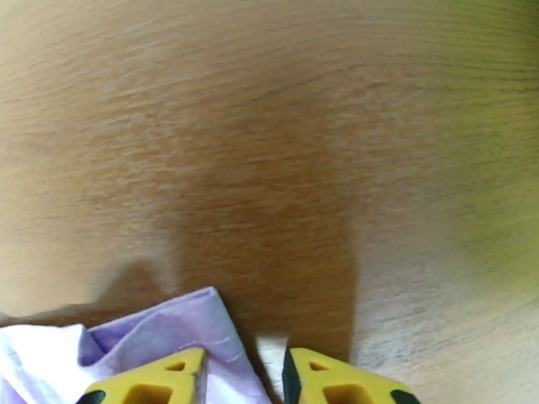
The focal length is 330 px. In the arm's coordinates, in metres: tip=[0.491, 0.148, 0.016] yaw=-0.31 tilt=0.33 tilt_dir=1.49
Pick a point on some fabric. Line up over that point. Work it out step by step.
Fabric: pixel (28, 364)
Going straight down, the gripper lands at: (264, 348)
Offset right in the image ≈ -0.106 m
Offset up in the image ≈ -0.030 m
Image right, in the arm's axes = (cos(yaw), sin(yaw)) = (cos(-0.31), sin(-0.31)) = (0.952, -0.305)
Image up, in the arm's axes = (-sin(yaw), cos(yaw)) = (0.305, 0.952)
Move = offset right × image right + offset up × image up = -0.106 × (0.952, -0.305) + (-0.030) × (0.305, 0.952) = (-0.110, 0.004) m
New position = tip + move = (0.491, 0.148) + (-0.110, 0.004) = (0.381, 0.152) m
Distance to move = √((-0.110)² + 0.004²) = 0.110 m
Lined up before moving (within 0.02 m)? 0.110 ≥ 0.02, so no
